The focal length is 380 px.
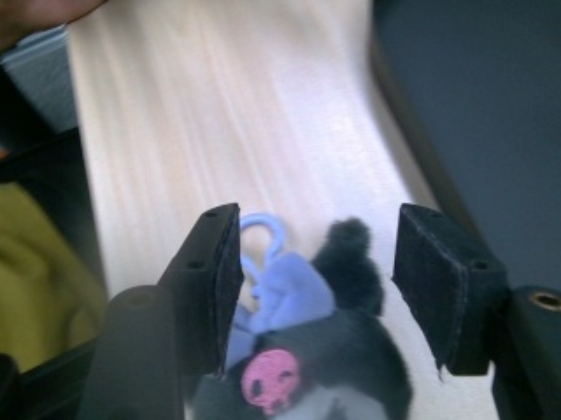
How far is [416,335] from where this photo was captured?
0.503 feet

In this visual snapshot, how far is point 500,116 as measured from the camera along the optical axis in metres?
0.176

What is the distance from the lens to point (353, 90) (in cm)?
19.3

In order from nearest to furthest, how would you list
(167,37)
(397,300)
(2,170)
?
(397,300), (167,37), (2,170)

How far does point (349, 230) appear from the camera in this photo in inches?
6.73

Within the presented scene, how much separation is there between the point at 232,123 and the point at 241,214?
5.0 centimetres

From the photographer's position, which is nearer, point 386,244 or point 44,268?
point 386,244

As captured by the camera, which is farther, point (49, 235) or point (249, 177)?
point (49, 235)

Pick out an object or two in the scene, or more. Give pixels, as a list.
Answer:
- pink skull badge [269, 382]
- toy [309, 342]

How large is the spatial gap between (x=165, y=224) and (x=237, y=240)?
0.093 m

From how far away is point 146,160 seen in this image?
19.9cm

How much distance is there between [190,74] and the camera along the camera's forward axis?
21.2 cm

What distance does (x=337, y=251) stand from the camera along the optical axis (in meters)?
0.169

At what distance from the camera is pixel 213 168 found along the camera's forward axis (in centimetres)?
19.2

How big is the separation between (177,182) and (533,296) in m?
0.161

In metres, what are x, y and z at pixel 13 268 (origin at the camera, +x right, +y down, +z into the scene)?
(-0.162, 0.036, 0.231)

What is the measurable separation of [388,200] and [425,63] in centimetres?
7.6

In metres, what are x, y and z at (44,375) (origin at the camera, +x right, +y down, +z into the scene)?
(-0.038, 0.027, 0.062)
